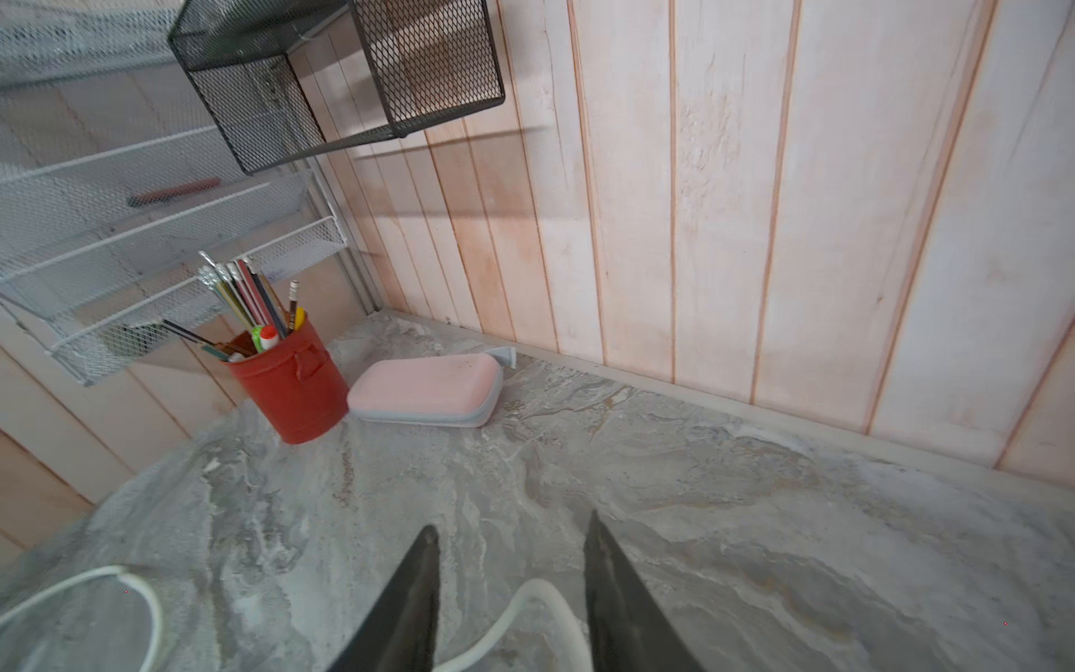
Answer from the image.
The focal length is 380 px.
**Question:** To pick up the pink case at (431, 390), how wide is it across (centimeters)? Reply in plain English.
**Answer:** My estimate is 7.3 cm.

